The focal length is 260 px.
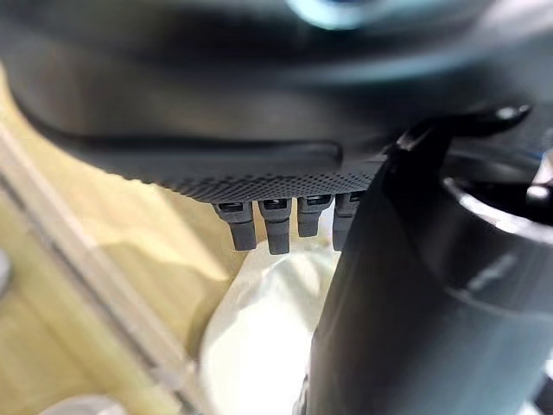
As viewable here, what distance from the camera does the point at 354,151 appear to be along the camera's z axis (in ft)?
0.21

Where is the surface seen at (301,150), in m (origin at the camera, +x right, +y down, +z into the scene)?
(0.003, -0.017, 0.063)

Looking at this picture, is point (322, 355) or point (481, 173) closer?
point (481, 173)

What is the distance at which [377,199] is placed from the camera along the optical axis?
6.5 centimetres

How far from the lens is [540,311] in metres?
0.05

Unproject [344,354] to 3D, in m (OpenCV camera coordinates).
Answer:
(0.015, 0.037, 0.074)

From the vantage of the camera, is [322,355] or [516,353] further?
[322,355]

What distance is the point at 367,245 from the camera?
0.216 feet

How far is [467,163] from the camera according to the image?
5.3cm

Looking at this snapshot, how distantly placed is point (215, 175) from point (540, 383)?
0.10 m

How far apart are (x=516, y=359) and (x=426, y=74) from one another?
0.06m

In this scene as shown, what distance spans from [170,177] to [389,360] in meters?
0.07

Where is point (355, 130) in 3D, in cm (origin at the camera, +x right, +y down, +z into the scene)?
(1.4, -2.0, 5.8)

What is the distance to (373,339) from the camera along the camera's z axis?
0.07 m

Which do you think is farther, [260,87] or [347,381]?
[347,381]

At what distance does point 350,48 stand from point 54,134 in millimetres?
64

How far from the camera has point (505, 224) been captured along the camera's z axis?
48 mm

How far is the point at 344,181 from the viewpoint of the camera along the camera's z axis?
0.276ft

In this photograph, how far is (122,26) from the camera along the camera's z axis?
4.1cm

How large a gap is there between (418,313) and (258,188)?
0.06 m
